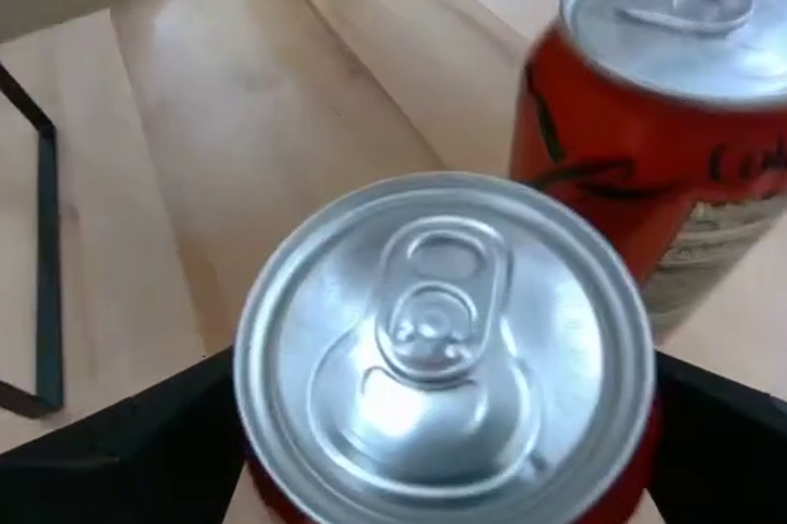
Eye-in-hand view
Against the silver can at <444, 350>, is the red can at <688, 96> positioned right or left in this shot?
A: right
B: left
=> A
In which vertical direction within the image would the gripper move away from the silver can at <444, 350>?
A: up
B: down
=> B
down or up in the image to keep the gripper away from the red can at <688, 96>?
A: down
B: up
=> A
